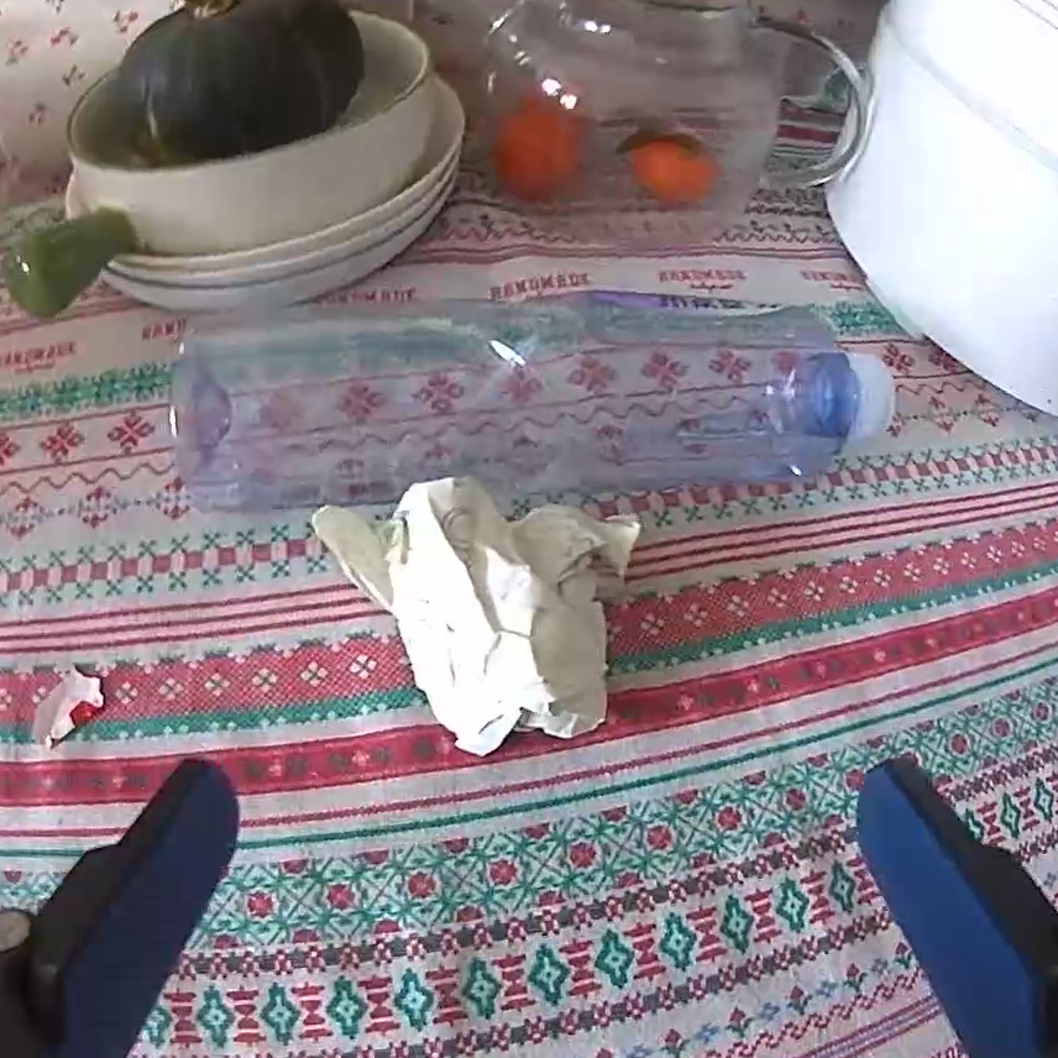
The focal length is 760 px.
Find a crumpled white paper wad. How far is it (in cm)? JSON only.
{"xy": [498, 614], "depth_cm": 17.9}
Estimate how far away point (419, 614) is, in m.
0.20
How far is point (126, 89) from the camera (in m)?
0.21
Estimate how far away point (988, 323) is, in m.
0.27
